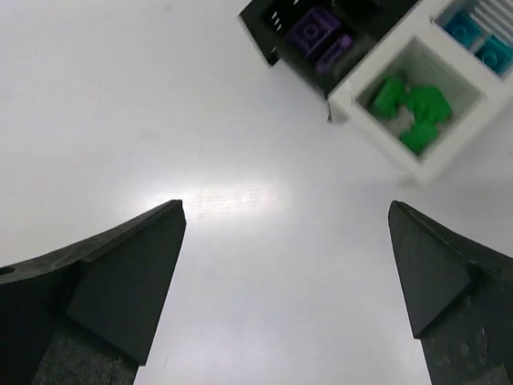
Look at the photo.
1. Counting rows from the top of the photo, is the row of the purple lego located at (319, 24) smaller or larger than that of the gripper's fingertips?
smaller
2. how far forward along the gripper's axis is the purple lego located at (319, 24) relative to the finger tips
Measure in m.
roughly 0.26 meters
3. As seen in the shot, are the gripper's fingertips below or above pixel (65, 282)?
above
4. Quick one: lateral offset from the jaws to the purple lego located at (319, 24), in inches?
right: 1 inch
